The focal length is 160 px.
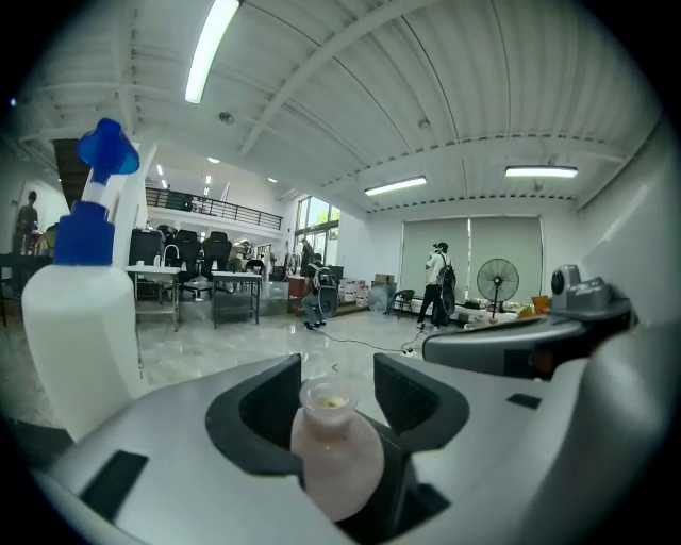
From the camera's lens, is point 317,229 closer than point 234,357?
No

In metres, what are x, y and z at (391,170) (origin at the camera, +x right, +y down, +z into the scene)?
(1.096, -2.321, 3.177)

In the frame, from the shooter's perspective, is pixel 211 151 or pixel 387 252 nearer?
pixel 211 151

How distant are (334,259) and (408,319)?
395.9cm

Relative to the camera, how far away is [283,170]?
3.42m

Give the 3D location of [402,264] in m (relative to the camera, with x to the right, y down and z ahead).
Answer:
(2.124, -0.324, 5.443)

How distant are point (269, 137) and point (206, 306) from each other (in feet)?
11.35

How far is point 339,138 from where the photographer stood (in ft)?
7.95

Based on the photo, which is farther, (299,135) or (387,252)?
(387,252)

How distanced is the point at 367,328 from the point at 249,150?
15.442ft

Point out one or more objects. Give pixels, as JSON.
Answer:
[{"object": "bottle", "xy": [334, 452]}]

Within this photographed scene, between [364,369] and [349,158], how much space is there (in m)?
3.85

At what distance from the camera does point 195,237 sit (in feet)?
8.25

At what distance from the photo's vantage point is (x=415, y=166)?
2.91 metres

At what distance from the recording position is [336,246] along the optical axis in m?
7.00

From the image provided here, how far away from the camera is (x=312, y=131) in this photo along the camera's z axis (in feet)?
7.39

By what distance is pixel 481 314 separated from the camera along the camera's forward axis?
3.30m

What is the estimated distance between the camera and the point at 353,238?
6.49 m
